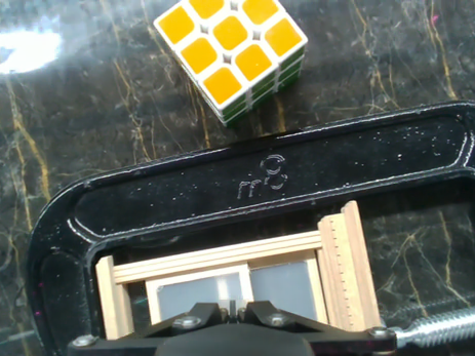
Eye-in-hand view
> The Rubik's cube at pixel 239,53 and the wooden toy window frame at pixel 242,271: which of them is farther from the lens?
the wooden toy window frame
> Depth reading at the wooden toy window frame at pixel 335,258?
9.8 inches
